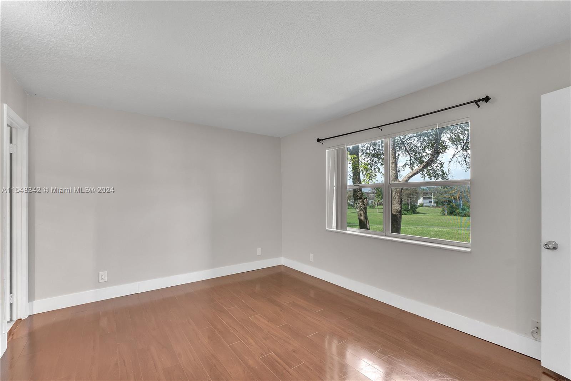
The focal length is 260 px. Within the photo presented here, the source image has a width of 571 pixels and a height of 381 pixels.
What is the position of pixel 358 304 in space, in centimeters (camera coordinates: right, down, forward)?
(89, 139, 312)

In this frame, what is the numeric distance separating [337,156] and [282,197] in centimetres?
154

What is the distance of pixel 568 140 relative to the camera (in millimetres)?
1830

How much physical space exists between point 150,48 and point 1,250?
208cm

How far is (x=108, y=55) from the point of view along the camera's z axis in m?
2.10

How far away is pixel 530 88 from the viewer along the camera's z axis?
2.11 meters

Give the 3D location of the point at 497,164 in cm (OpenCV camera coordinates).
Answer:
(191, -23, 230)

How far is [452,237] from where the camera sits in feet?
8.78

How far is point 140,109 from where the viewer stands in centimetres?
341

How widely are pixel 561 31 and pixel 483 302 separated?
2.24 metres

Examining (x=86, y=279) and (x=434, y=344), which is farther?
(x=86, y=279)

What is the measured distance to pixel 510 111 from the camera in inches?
87.5

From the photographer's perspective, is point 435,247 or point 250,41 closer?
point 250,41

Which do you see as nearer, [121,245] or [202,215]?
[121,245]

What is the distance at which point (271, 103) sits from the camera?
3270 mm

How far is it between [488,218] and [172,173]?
3.90 meters

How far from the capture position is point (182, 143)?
3.96 metres

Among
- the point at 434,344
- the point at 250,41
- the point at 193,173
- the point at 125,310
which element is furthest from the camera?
the point at 193,173

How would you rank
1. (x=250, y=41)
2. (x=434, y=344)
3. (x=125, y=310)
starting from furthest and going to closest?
(x=125, y=310), (x=434, y=344), (x=250, y=41)

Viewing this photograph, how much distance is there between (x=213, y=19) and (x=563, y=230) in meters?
2.87

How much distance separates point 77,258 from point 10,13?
2.60m

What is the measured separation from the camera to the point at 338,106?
3.41m

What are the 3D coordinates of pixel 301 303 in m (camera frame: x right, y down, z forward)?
(0.20, 1.41, 3.18)
